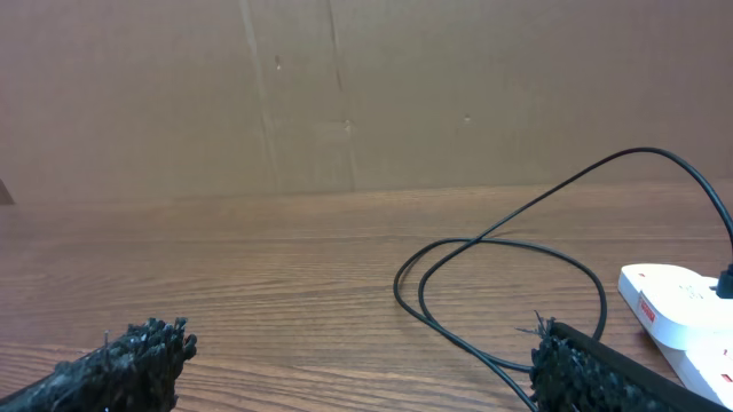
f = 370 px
**Question:** Does the white adapter located at 683,314 lie left or right of the jaws?
**Answer:** right

**Question:** How far ahead of the fingertips, along the gripper's axis, is the white adapter located at 683,314? (Unit: inches) A rough figure will do.
**Answer:** 5

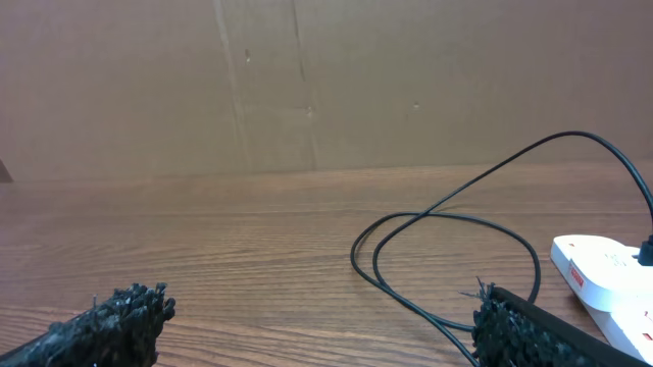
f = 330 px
**Question:** Does the white adapter located at 608,279 lie left or right of the jaws?
**Answer:** right

**Question:** How far ahead of the fingertips, along the gripper's axis, is the white adapter located at 608,279? (Unit: inches) A rough figure will do.
**Answer:** 5

